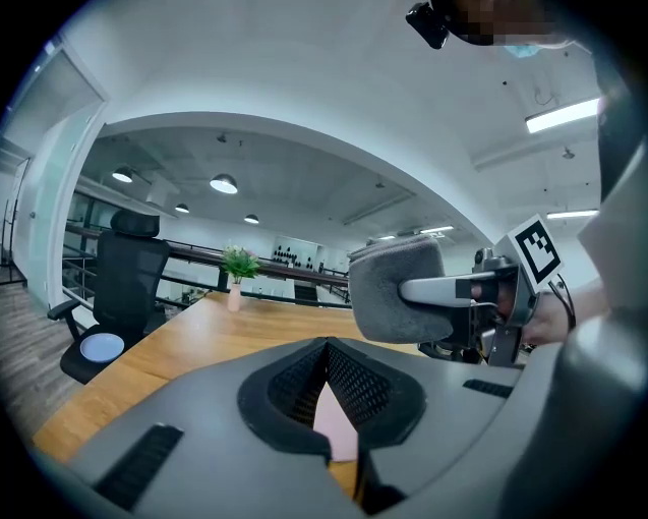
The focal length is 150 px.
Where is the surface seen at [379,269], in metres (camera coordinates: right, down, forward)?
(0.066, 0.011, 0.176)

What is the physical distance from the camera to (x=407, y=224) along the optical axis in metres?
4.931

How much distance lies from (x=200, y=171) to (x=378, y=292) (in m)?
5.117

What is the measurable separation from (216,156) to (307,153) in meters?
2.152

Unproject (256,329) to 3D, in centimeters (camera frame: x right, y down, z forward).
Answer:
(-26.1, 27.2, 53.7)

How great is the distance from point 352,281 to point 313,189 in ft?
14.120

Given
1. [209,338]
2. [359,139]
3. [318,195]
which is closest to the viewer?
[209,338]

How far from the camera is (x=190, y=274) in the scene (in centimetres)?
442.8

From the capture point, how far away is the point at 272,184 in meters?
3.919

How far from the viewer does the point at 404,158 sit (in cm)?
137.9

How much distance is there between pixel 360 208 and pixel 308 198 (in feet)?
5.381

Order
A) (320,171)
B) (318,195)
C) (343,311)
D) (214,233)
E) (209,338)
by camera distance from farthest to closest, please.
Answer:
1. (214,233)
2. (318,195)
3. (320,171)
4. (343,311)
5. (209,338)

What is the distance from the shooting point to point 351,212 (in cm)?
503.4

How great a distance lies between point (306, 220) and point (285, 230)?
2.995ft

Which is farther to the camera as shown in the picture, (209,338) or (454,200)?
(454,200)

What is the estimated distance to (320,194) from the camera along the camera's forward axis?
13.877 feet

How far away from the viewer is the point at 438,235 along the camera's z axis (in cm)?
432.8

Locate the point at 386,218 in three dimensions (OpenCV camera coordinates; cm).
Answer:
(210.2, -140.1, 490.3)

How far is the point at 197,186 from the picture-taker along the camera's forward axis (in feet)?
12.934

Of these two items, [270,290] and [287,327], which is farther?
[270,290]

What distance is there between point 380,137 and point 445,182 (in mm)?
1114

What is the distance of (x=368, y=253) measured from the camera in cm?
19.0

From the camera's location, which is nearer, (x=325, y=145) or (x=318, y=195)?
(x=325, y=145)
